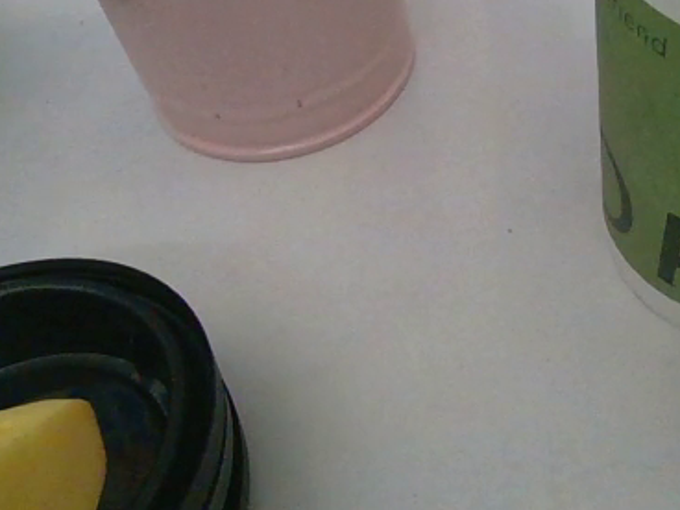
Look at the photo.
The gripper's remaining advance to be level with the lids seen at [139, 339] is 4.9 centimeters.
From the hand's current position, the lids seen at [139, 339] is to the left.
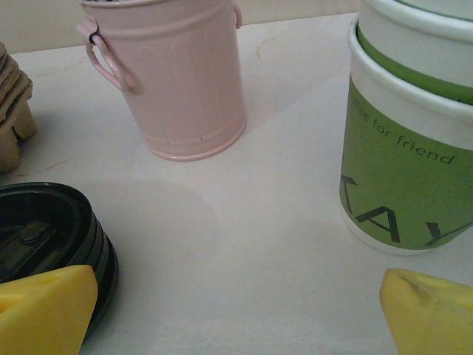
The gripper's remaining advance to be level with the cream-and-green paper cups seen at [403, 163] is 3.1 centimeters.
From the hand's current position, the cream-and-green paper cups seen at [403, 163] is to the right.
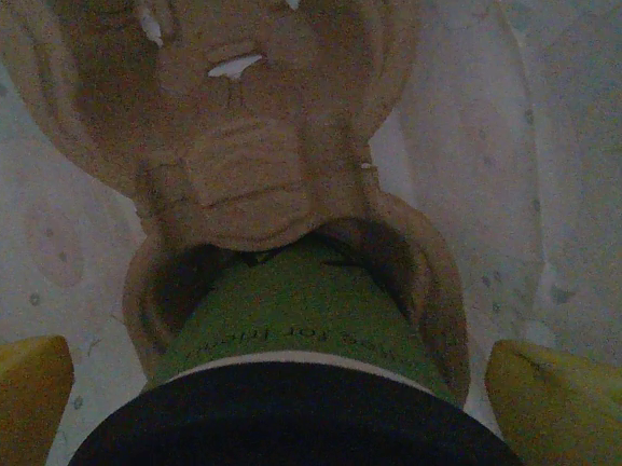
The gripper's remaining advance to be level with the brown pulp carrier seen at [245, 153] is 4.4 centimeters.
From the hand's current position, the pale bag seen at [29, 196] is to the left.
